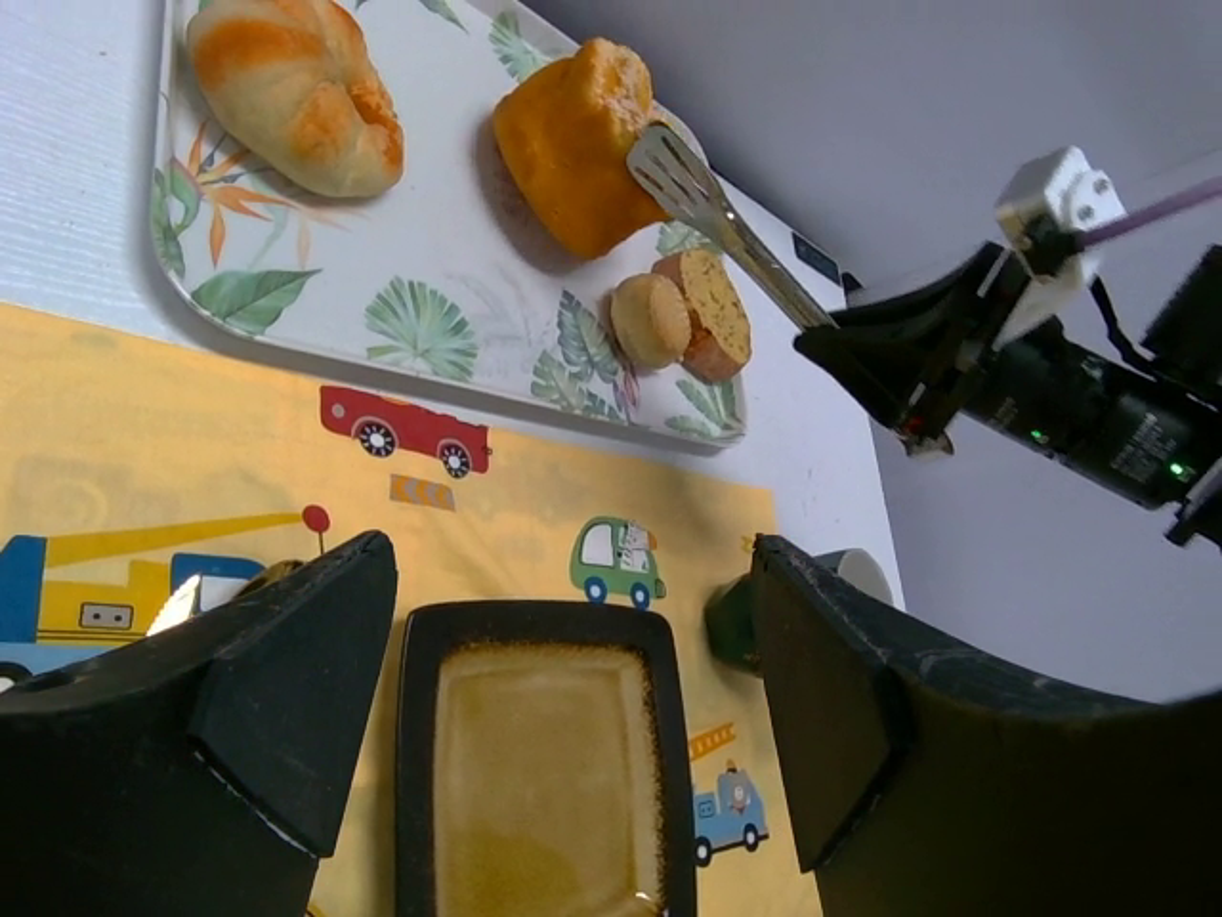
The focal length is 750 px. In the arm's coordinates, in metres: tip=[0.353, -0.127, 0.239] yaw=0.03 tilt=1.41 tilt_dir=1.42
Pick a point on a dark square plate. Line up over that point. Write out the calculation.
Dark square plate: at (543, 763)
Spot straight below the gripper: (168, 676)
Offset right in the picture: about 0.190 m
Offset up in the picture: about -0.022 m
Picture right, in the arm's axes = (cos(yaw), sin(yaw)) = (cos(0.03), sin(0.03)) = (1.000, 0.030)
Picture up, in the arm's axes = (-sin(yaw), cos(yaw)) = (-0.030, 1.000)
Move = offset right * picture right + offset up * picture up = 0.190 * (1.000, 0.030) + (-0.022) * (-0.030, 1.000) = (0.191, -0.016) m
New position = tip + move = (0.353, -0.127) + (0.191, -0.016) = (0.544, -0.143) m
Distance to move = sqrt(0.191^2 + (-0.016)^2) = 0.192 m
Already lined up (within 0.02 m)? 0.192 >= 0.02, so no
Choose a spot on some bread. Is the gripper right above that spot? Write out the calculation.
Bread: at (571, 125)
Spot straight below the gripper: (168, 676)
Offset right in the picture: about 0.116 m
Offset up in the picture: about 0.322 m
Picture right, in the arm's axes = (cos(yaw), sin(yaw)) = (cos(0.03), sin(0.03)) = (1.000, 0.030)
Picture up, in the arm's axes = (-sin(yaw), cos(yaw)) = (-0.030, 1.000)
Move = offset right * picture right + offset up * picture up = 0.116 * (1.000, 0.030) + 0.322 * (-0.030, 1.000) = (0.106, 0.325) m
New position = tip + move = (0.353, -0.127) + (0.106, 0.325) = (0.459, 0.198) m
Distance to move = sqrt(0.106^2 + 0.325^2) = 0.342 m
Lined up (within 0.02 m)? 0.342 >= 0.02, so no
